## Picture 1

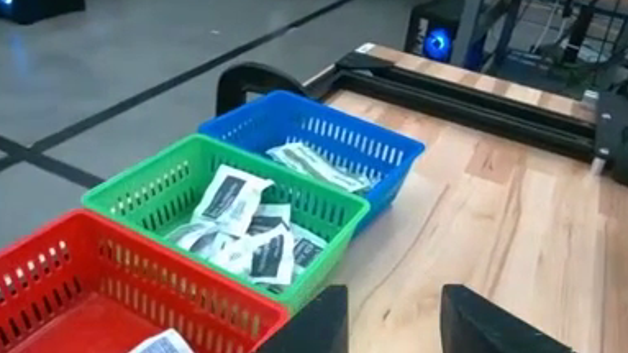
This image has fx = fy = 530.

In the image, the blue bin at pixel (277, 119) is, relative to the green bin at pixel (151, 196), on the right.
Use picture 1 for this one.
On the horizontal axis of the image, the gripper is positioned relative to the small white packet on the right.
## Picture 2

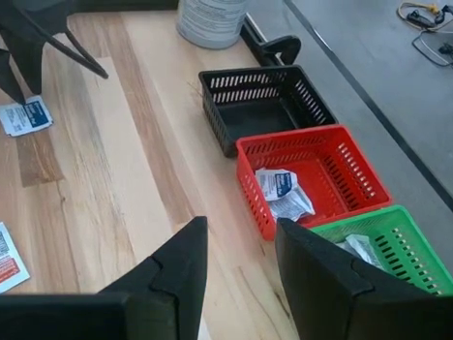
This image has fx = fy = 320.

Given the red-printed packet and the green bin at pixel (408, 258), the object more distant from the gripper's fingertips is the green bin.
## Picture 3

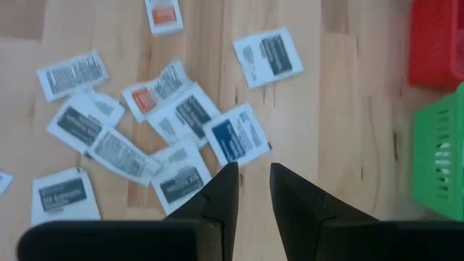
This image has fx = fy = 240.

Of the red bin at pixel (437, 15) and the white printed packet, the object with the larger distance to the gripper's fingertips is the red bin.
